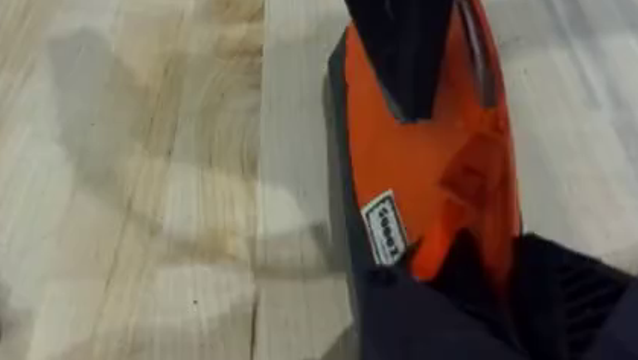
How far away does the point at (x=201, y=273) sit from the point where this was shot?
approximately 26.2 cm

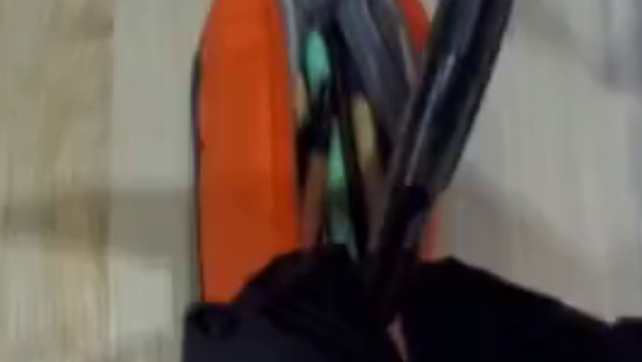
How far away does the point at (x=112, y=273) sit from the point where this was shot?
approximately 38.3 cm

